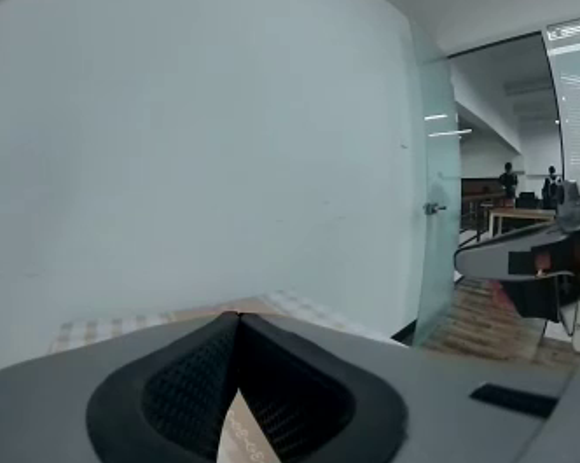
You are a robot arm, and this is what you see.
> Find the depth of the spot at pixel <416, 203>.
6.0 ft.
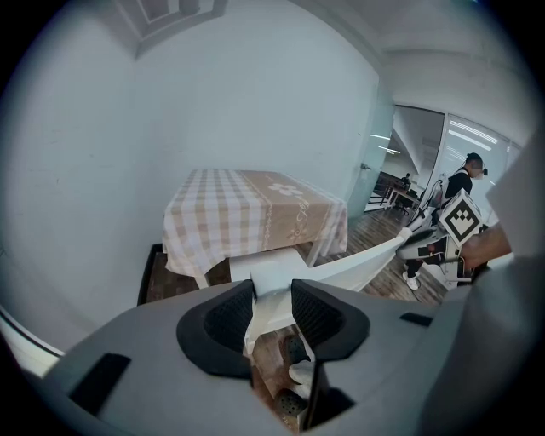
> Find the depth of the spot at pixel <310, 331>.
0.3 ft.
